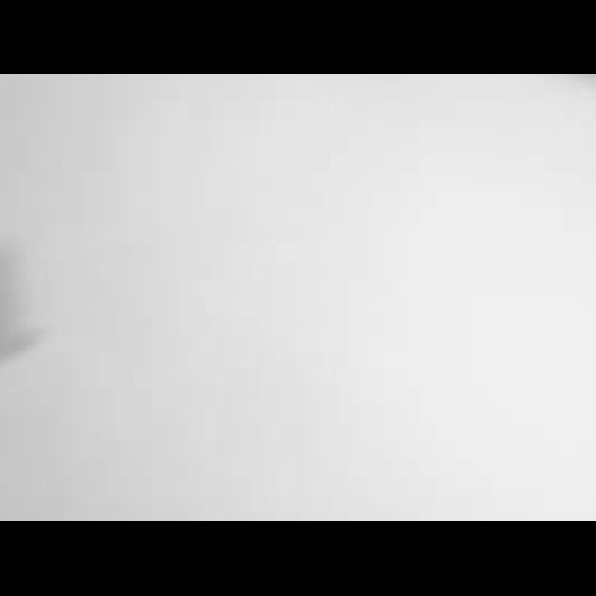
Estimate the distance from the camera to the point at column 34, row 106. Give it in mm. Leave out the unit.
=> 767
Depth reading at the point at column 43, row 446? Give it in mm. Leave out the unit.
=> 551
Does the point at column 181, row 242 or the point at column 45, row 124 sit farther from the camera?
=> point at column 45, row 124
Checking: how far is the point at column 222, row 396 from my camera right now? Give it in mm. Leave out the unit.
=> 550
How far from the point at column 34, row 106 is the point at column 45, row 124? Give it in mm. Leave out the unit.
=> 25
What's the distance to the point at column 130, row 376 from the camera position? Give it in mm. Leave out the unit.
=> 571
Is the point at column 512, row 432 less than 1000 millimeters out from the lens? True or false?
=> true
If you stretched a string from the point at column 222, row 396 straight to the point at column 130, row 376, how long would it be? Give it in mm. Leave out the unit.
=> 55
